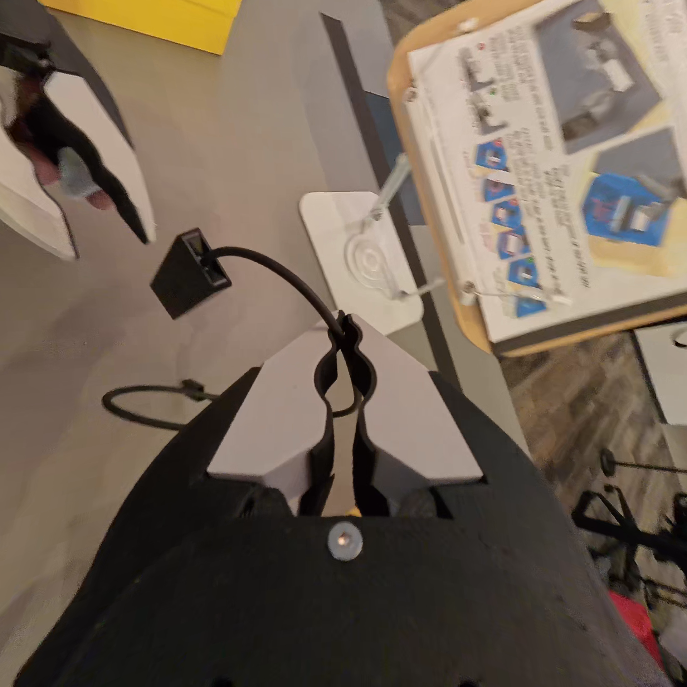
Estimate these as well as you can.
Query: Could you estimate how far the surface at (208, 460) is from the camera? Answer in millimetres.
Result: About 67 millimetres.
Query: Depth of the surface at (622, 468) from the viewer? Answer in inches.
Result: About 104.2 inches.
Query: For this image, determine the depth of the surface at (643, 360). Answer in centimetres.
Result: About 342.4 centimetres.
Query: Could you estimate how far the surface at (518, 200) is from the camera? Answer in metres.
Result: About 0.270 metres.
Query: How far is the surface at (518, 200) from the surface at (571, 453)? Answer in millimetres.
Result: About 2620 millimetres.
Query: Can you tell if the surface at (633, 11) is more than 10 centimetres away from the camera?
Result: Yes.
